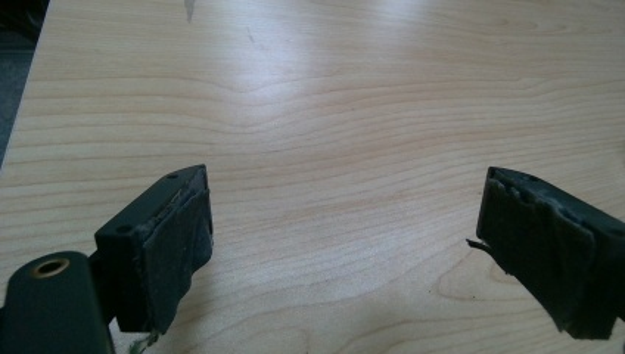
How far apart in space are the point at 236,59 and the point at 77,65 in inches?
2.96

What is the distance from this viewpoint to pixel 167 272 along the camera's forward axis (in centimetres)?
7.0

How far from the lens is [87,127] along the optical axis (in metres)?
0.129

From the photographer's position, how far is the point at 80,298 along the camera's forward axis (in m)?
0.052

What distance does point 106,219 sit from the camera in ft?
0.358

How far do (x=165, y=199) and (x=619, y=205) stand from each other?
0.233m

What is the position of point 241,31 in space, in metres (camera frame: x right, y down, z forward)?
(-0.044, -0.090, 0.197)

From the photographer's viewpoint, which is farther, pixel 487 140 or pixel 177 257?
pixel 487 140

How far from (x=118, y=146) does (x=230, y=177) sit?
0.151ft

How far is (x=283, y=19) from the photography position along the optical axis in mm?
217

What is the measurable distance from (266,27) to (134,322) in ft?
0.625

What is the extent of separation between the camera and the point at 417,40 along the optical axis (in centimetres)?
24.6

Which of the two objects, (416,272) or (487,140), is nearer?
(416,272)

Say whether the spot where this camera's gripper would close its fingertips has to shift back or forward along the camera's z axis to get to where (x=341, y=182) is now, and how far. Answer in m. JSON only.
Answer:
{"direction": "forward", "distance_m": 0.029}

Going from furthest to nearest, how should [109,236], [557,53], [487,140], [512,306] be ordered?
[557,53] > [487,140] > [512,306] > [109,236]

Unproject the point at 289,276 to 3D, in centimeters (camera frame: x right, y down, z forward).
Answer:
(-0.8, 3.5, 11.2)

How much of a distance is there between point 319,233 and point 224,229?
36mm

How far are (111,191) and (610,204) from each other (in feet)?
0.815

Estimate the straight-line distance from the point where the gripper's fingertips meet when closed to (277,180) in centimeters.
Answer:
3.3

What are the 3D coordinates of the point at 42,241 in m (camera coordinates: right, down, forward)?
(-0.086, 0.020, 0.100)

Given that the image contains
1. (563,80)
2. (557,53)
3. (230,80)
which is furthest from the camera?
(557,53)

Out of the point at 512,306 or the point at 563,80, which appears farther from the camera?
the point at 563,80

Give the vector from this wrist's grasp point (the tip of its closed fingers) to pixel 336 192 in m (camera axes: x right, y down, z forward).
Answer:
(0.001, -0.001, 0.025)

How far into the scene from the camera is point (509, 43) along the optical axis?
0.286 metres

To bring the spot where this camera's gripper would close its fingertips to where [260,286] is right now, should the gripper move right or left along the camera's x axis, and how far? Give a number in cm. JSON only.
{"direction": "left", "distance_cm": 2.7}

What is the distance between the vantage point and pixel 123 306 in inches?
2.53

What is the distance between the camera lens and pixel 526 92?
0.237m
